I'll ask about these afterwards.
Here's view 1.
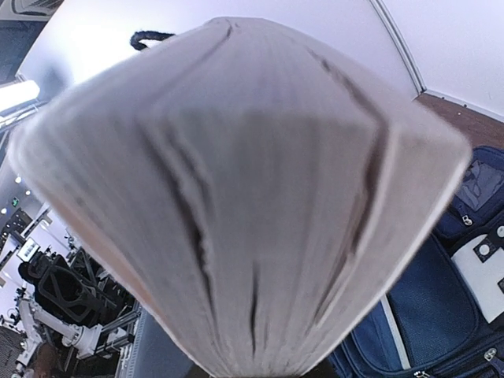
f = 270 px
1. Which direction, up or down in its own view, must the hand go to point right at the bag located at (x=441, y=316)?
Down.
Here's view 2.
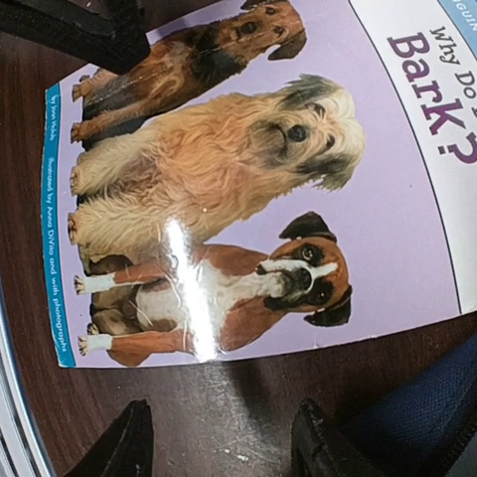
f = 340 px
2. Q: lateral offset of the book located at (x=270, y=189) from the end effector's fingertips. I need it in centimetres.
Right: 1.8 centimeters.
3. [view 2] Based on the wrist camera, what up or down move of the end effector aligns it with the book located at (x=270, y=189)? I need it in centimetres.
Up: 5.4 centimeters.
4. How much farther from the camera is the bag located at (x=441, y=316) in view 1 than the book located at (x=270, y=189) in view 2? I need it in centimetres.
11.7 centimeters.
